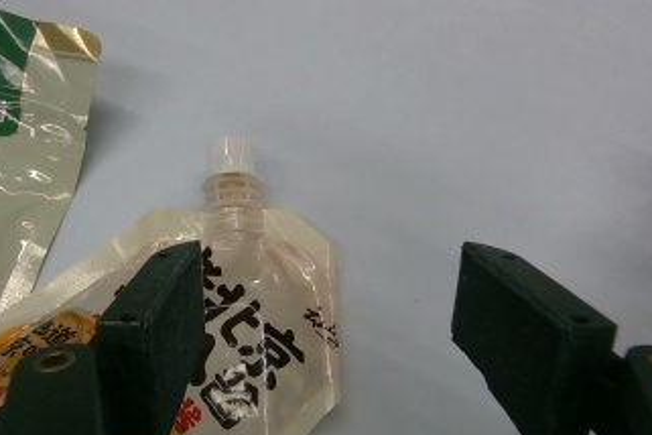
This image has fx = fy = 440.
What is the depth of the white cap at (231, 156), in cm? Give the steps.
Real span ≈ 1.7 cm
Opposite edges: (210, 156), (250, 156)
Apparent span = 250 - 210 = 40 px
Distance from the camera = focal length · real span / apparent span = 440 · 1.7 / 40 = 18.7 cm
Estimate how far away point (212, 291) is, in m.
0.151
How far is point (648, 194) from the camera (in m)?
0.182
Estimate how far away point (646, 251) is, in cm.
16.7
